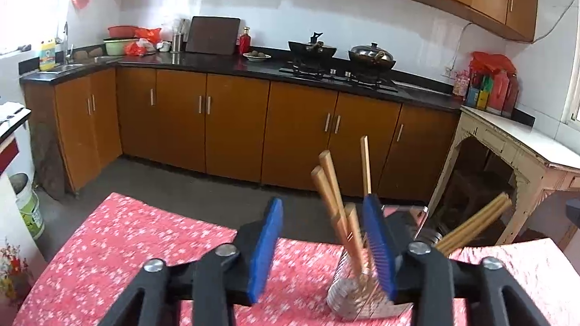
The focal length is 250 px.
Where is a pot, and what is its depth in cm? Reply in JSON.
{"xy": [368, 55], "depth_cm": 147.4}
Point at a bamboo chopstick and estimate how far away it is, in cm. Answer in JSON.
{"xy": [478, 222], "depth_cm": 27.2}
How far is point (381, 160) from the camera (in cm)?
152.9
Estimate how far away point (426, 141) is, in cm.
149.1
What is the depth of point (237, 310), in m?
0.279
